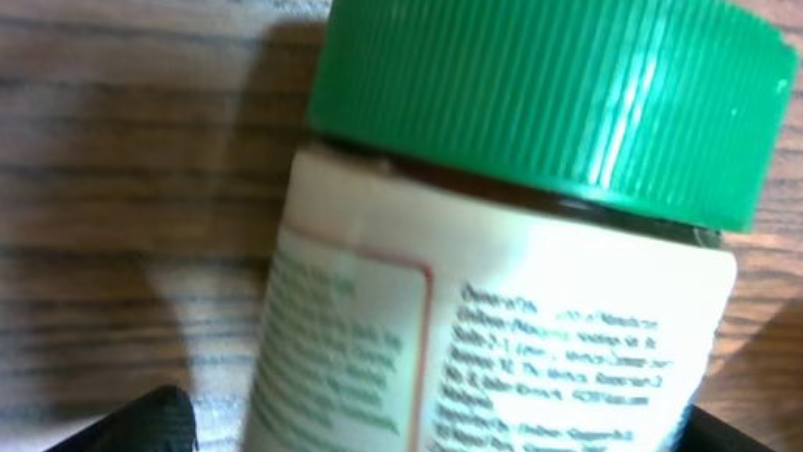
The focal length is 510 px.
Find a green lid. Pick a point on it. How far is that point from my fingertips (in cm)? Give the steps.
Where the fingertips would meet: at (419, 416), depth ≈ 9.5 cm
Green lid: at (541, 69), depth ≈ 5.5 cm
Ahead = object depth - fingertip depth = 5.5 - 9.5 = -4.0 cm
Right of the fingertips ≈ 1.3 cm
Down from the fingertips ≈ -5.2 cm
Straight-line distance = √(ahead² + right² + down²) = √((-4.0)² + 1.3² + (-5.2)²) = 6.7 cm
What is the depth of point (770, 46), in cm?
6.2
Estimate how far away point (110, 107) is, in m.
0.085
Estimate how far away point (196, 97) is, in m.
0.090
